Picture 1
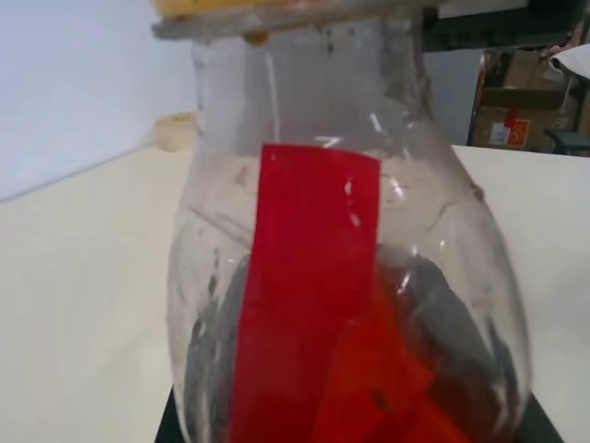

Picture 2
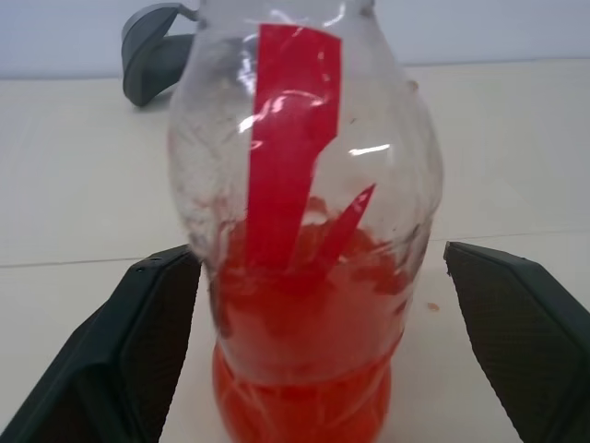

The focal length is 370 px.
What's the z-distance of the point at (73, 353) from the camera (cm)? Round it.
6 cm.
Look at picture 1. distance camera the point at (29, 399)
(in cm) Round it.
24 cm.
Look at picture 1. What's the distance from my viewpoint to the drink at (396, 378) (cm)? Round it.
5 cm.
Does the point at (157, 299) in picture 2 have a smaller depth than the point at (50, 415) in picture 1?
Yes.
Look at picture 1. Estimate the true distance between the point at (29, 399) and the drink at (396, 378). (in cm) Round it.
29 cm.
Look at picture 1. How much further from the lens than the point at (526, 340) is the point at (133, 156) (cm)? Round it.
43 cm.
